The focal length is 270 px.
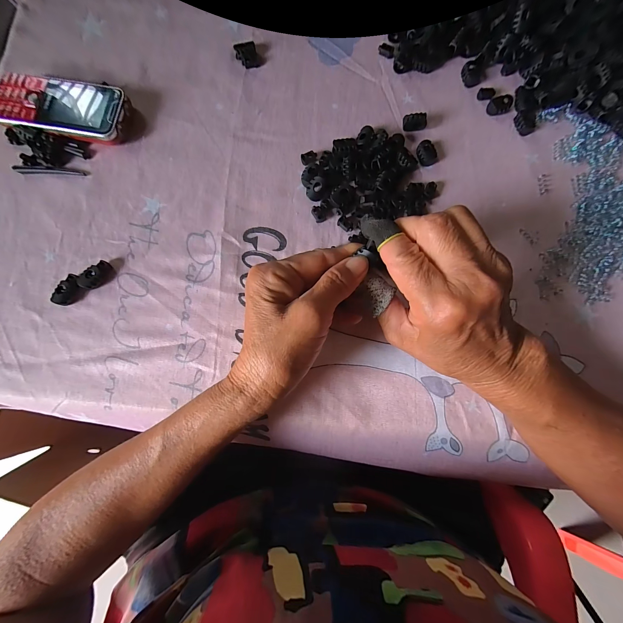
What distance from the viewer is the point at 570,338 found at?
9.56 inches

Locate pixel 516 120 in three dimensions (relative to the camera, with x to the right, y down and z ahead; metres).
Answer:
(0.202, -0.188, 0.269)

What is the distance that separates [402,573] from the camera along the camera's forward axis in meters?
0.17

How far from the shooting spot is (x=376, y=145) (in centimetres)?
25.9

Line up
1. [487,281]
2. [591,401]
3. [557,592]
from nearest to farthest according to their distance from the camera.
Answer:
[487,281] < [591,401] < [557,592]

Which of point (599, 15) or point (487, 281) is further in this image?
point (599, 15)

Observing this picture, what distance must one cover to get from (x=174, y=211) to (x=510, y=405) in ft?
1.05

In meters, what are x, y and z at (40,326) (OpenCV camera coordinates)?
(-0.240, 0.013, 0.242)

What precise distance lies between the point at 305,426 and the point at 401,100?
1.084 ft

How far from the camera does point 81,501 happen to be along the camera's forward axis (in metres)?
0.17

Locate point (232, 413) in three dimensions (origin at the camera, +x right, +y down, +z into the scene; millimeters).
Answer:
(-49, 63, 169)

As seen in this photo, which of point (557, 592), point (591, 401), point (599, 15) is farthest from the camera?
point (599, 15)

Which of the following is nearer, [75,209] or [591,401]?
[591,401]

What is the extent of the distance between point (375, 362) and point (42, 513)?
0.810 feet

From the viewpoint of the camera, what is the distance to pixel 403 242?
174 millimetres

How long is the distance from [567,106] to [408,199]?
187 millimetres

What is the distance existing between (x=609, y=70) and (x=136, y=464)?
0.51m

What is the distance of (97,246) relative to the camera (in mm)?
254

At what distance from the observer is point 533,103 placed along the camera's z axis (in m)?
0.26

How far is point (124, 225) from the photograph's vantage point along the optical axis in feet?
0.84

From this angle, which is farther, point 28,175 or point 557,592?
point 28,175

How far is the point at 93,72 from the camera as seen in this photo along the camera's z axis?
278 mm

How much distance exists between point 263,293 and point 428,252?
107 mm
